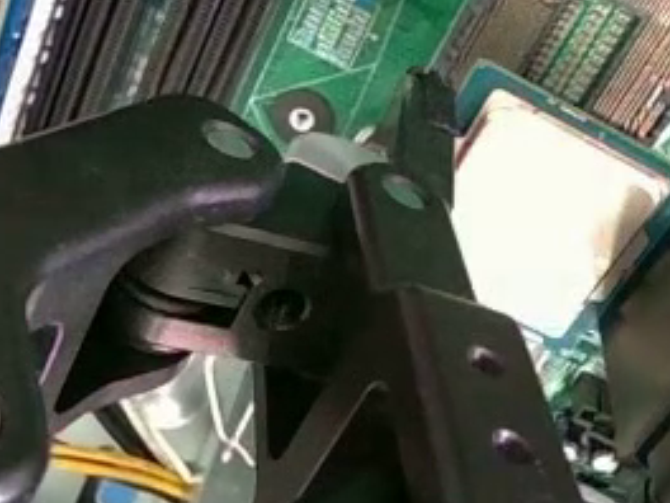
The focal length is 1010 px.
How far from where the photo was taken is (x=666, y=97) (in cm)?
17.5

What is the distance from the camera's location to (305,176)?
122mm

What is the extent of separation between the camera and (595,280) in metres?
0.156

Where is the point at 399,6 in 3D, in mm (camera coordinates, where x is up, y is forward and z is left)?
(43, 178, -12)

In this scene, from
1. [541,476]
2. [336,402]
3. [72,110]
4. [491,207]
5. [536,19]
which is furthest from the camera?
[72,110]

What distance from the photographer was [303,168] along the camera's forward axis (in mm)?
123

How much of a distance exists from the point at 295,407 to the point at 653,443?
0.165ft

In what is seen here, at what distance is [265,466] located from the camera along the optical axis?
0.111 meters

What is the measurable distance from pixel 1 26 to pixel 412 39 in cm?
6.8

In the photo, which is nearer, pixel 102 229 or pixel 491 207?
pixel 102 229

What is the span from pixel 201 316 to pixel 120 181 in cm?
2.0

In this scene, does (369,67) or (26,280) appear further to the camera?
(369,67)

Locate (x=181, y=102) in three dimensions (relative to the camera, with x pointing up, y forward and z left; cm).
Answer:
(1.6, 11.4, 1.7)

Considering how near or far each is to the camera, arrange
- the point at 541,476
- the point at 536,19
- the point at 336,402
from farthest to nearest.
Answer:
the point at 536,19 > the point at 336,402 > the point at 541,476

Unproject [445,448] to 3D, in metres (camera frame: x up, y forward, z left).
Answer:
(-0.015, 0.078, -0.009)

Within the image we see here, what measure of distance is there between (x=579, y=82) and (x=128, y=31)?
0.264 ft

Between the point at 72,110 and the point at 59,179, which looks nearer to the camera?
the point at 59,179

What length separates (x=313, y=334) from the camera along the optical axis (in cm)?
11.5

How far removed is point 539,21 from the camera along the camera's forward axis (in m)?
0.172

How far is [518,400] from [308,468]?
0.026 m

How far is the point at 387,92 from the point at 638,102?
0.046 m

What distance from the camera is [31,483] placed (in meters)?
0.069

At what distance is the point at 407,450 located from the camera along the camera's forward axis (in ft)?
0.269
